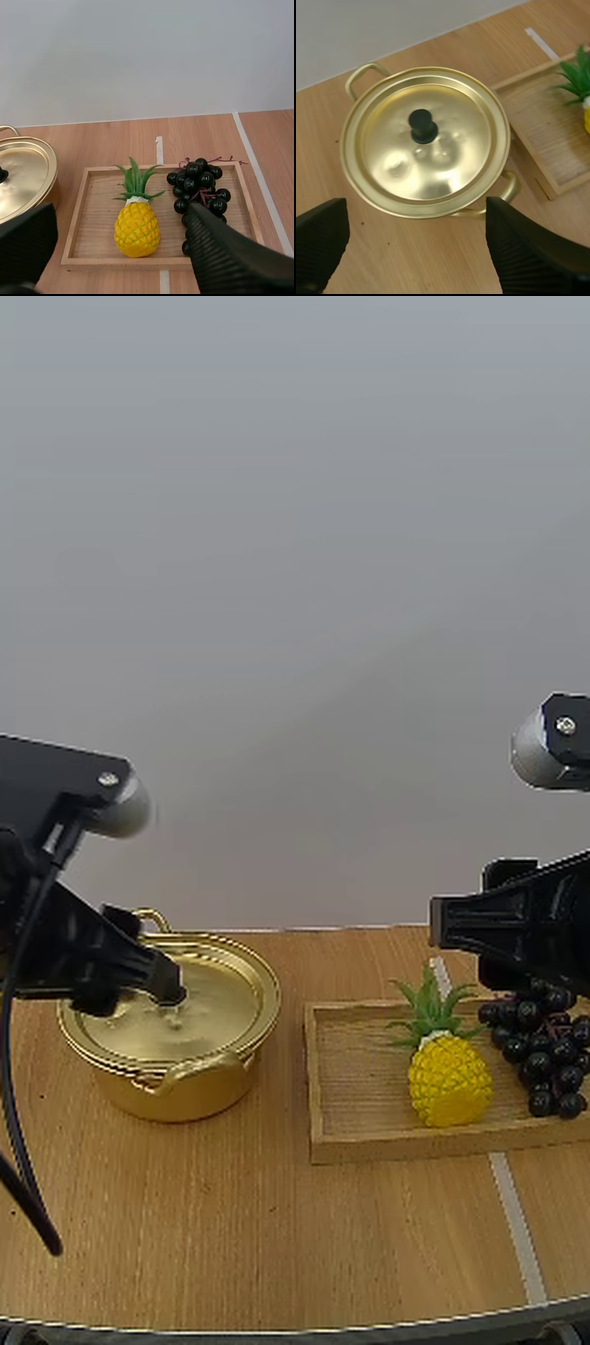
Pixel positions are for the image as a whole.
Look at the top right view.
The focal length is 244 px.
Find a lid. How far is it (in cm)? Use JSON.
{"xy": [425, 144], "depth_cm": 23.5}
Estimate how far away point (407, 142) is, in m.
0.239
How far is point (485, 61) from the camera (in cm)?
37.2
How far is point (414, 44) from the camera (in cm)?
39.7
